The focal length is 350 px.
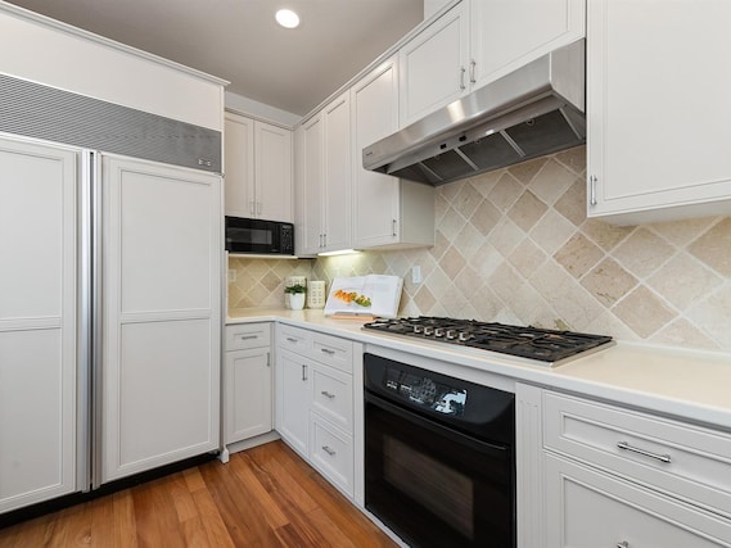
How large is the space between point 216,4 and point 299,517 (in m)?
2.73

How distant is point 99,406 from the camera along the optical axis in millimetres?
1802

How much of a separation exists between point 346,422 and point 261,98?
2683 millimetres

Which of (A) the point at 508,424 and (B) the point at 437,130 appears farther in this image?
(B) the point at 437,130

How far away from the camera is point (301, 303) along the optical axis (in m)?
2.87

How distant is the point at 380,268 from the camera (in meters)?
2.50

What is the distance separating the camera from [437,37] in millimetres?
1659

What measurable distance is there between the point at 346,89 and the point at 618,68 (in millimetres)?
1629

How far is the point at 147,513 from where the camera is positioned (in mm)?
1722

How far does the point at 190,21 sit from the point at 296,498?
2.77 m

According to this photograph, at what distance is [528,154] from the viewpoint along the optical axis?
5.12 feet

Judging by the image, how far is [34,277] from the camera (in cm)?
165

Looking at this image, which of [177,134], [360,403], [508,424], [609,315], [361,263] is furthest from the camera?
[361,263]

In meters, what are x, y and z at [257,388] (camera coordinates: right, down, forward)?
(-0.73, 0.78, 2.37)

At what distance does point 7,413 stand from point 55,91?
5.01 feet

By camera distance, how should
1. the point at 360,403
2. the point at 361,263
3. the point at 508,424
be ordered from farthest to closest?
the point at 361,263
the point at 360,403
the point at 508,424

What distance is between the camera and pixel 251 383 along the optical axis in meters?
2.34

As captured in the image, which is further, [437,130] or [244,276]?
[244,276]

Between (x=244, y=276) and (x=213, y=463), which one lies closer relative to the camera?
(x=213, y=463)

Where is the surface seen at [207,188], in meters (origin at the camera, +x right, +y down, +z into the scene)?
(-0.96, -0.53, 2.14)

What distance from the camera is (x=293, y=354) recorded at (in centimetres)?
220

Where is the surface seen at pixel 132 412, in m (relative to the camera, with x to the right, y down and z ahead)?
(-1.26, 0.75, 1.90)

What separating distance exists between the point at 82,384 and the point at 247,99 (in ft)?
7.92
